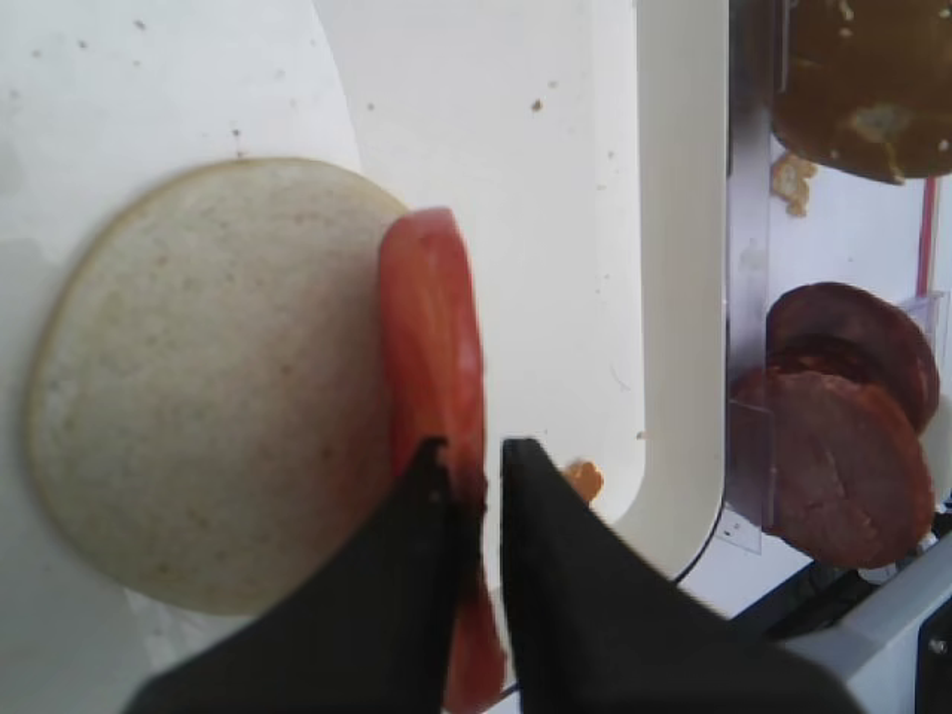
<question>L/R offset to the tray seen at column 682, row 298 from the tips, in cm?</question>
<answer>6.1 cm right to line up with the tray seen at column 682, row 298.</answer>
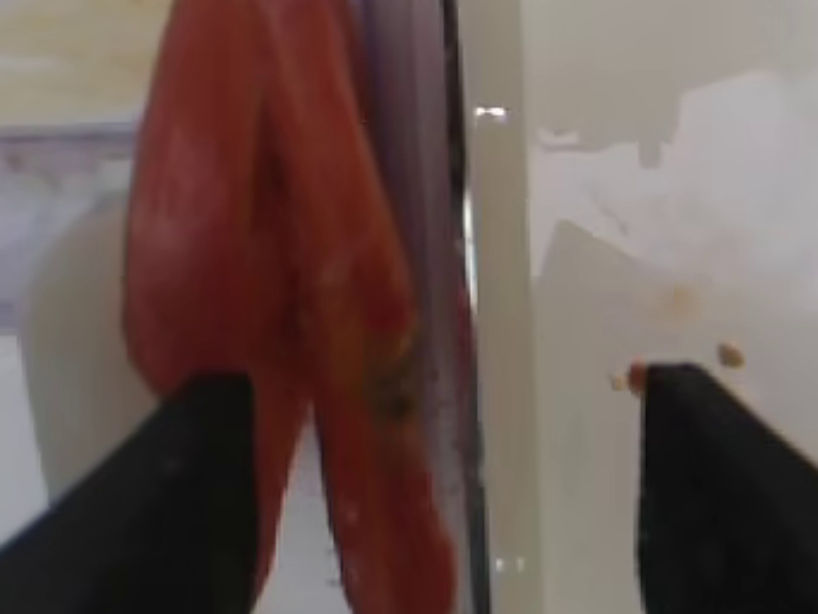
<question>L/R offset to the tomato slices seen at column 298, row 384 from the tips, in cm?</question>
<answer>1.9 cm left to line up with the tomato slices seen at column 298, row 384.</answer>
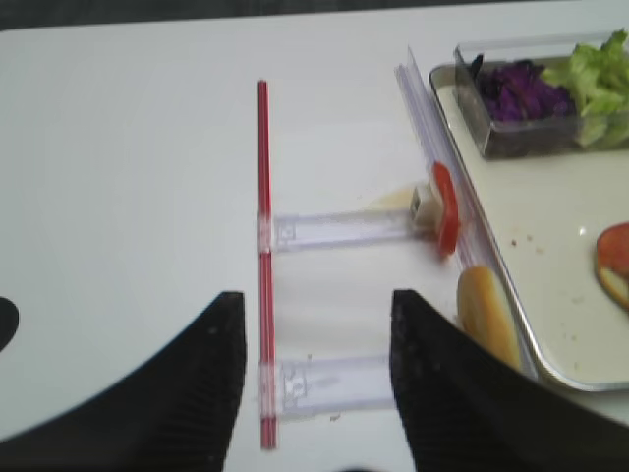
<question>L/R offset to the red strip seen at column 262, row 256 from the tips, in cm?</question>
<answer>4.3 cm left to line up with the red strip seen at column 262, row 256.</answer>
